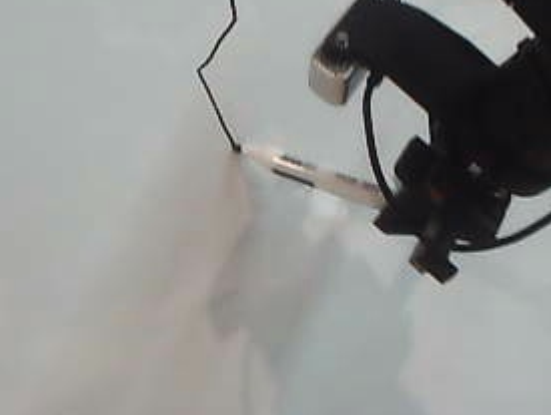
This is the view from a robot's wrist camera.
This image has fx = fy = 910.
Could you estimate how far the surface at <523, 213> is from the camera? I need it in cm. About 65.2 cm.
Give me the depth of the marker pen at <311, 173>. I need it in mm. It's 566 mm away.
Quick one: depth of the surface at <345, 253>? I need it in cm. 60.0 cm, roughly.
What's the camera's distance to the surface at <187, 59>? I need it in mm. Approximately 531 mm.
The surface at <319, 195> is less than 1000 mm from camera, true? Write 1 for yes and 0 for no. 1
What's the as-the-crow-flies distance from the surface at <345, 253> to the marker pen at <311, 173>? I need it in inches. About 2.6 in apart.
